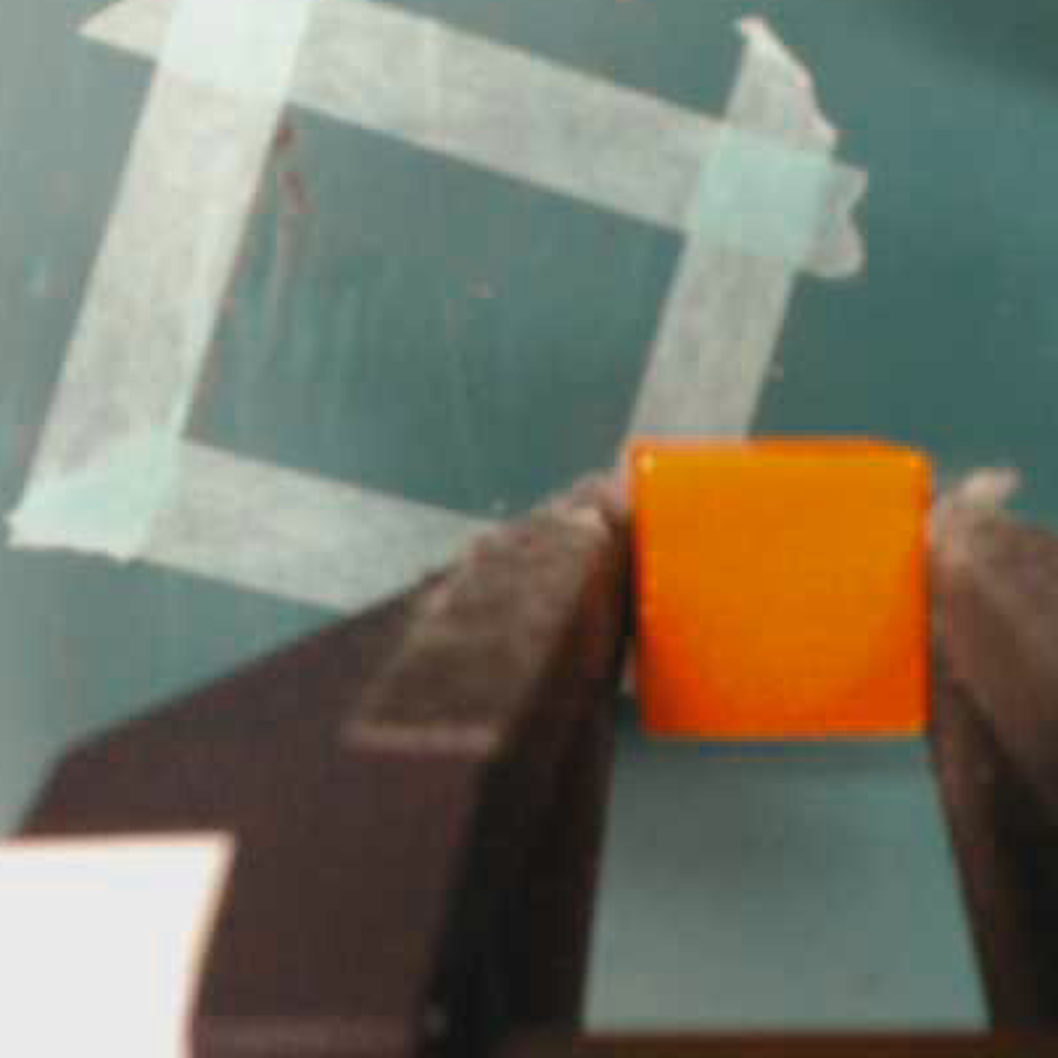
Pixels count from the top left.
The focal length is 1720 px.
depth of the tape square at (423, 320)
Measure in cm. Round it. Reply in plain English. Along the camera's viewing axis, the tape square at (423, 320) is 16 centimetres out.
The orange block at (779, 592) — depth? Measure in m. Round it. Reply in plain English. The orange block at (779, 592) sits 0.15 metres from the camera.
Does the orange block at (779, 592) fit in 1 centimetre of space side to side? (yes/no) no
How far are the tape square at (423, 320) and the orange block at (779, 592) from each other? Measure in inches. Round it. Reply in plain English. The segment joining the tape square at (423, 320) and the orange block at (779, 592) has a length of 2 inches.
